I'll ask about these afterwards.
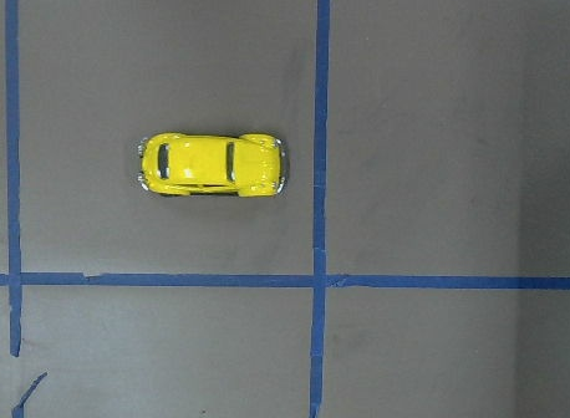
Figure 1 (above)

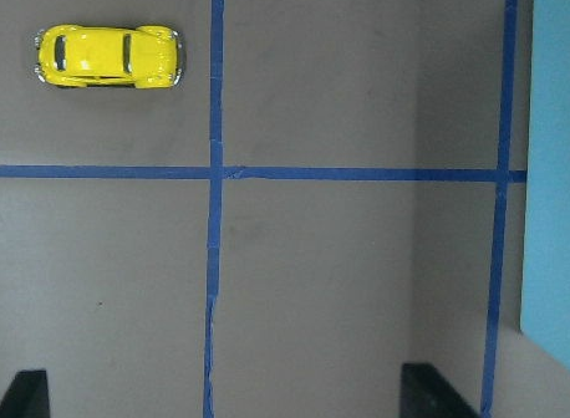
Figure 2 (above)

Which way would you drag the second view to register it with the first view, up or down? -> down
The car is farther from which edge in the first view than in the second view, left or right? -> left
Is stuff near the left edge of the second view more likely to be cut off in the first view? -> no
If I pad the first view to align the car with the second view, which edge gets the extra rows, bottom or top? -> bottom
